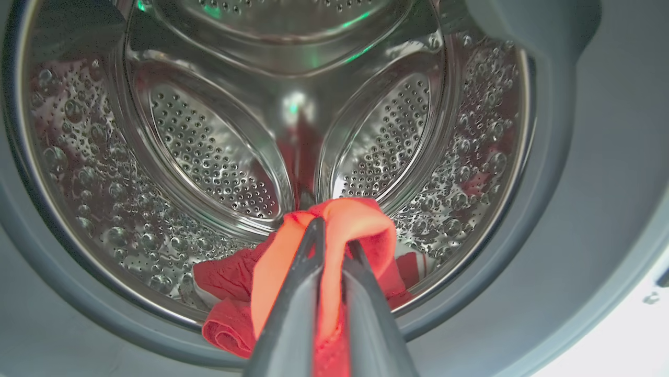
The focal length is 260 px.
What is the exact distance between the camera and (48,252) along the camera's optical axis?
0.494 ft

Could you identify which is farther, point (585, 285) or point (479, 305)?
point (479, 305)

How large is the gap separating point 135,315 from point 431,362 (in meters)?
0.207

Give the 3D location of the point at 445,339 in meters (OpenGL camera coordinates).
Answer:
(0.072, -0.085, -0.162)

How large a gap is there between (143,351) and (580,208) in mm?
259

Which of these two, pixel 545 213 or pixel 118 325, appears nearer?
pixel 545 213

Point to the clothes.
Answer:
(334,220)

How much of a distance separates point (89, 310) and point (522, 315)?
0.258 meters

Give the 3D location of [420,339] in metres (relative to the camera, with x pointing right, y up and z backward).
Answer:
(0.060, -0.091, -0.174)

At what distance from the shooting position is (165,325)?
0.617 feet

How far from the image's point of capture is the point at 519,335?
0.441 ft

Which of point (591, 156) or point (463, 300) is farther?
point (463, 300)

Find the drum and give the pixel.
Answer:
(209,157)

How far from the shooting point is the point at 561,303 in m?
0.122

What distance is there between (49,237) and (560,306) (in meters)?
0.296

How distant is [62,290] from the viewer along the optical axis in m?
0.149

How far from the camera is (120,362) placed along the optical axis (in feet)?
0.492

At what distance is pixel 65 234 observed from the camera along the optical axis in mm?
173

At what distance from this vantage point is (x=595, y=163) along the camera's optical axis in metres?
0.097
